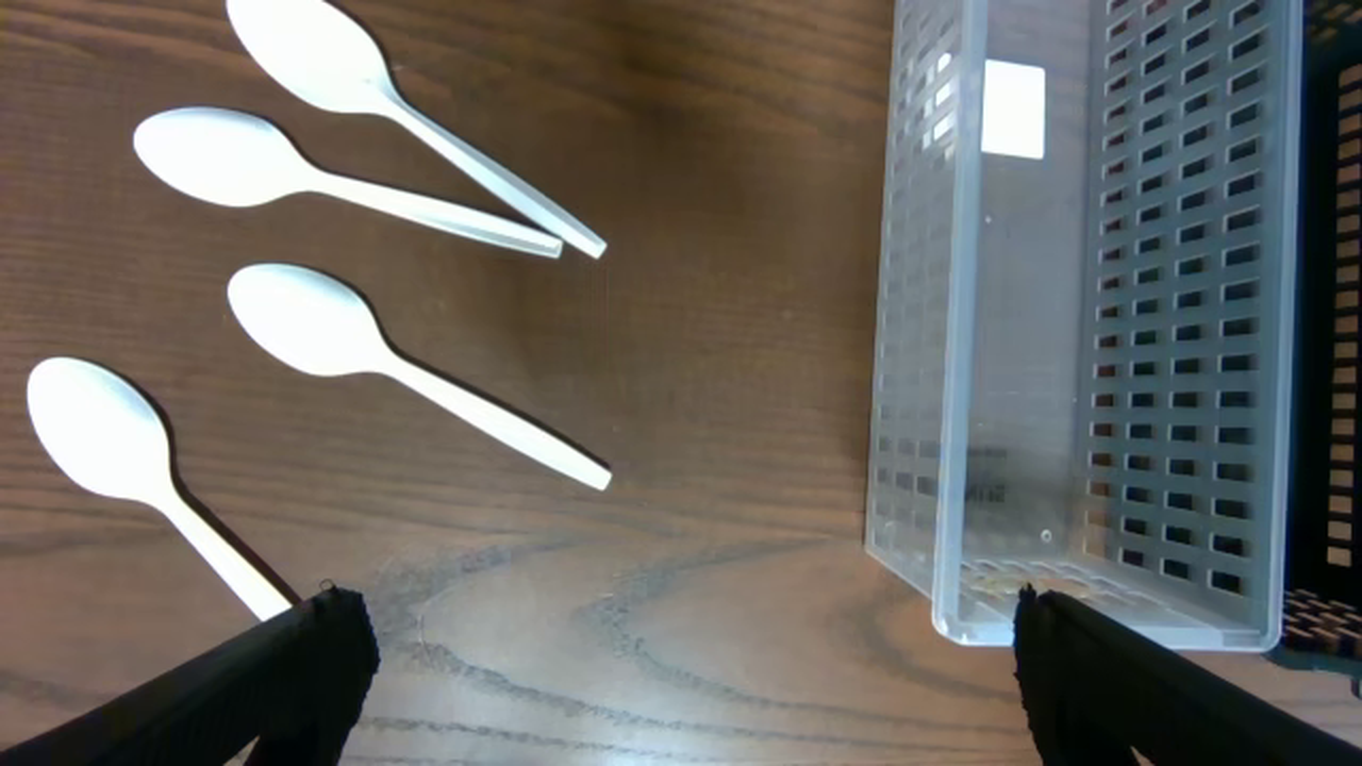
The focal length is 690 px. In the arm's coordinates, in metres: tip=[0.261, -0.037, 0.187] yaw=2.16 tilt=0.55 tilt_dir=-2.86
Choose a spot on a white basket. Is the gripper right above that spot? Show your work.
White basket: at (1080, 426)
Going straight down, the gripper lands at: (599, 493)
Gap right in the picture ~ 0.224 m
Gap up in the picture ~ 0.029 m
Picture right, in the arm's axes = (cos(yaw), sin(yaw)) = (cos(2.16), sin(2.16)) = (-0.556, 0.831)
Picture up, in the arm's axes = (-sin(yaw), cos(yaw)) = (-0.831, -0.556)
Move = gap right * picture right + gap up * picture up = 0.224 * (-0.556, 0.831) + 0.029 * (-0.831, -0.556) = (-0.149, 0.170) m
Goal = tip + move = (0.261, -0.037) + (-0.149, 0.170) = (0.112, 0.133) m
Distance to move = sqrt((-0.149)**2 + 0.170**2) = 0.226 m
Lined up (within 0.02 m)? 0.226 >= 0.02, so no
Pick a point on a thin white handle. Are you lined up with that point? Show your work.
Thin white handle: at (503, 424)
Going straight down, the gripper lands at: (599, 493)
Gap right in the picture ~ -0.040 m
Gap up in the picture ~ 0.029 m
Picture right, in the arm's axes = (cos(yaw), sin(yaw)) = (cos(2.16), sin(2.16)) = (-0.556, 0.831)
Picture up, in the arm's axes = (-sin(yaw), cos(yaw)) = (-0.831, -0.556)
Move = gap right * picture right + gap up * picture up = -0.040 * (-0.556, 0.831) + 0.029 * (-0.831, -0.556) = (-0.002, -0.049) m
Goal = tip + move = (0.261, -0.037) + (-0.002, -0.049) = (0.259, -0.086) m
Distance to move = sqrt((-0.002)**2 + (-0.049)**2) = 0.049 m
Lined up (within 0.02 m)? 0.049 >= 0.02, so no
